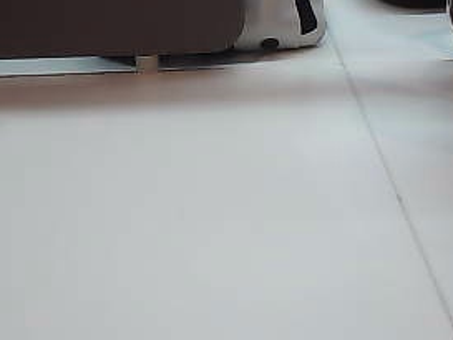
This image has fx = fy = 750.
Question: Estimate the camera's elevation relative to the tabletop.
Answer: roughly 0.240 meters

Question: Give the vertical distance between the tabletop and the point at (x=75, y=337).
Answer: roughly 0.000 meters

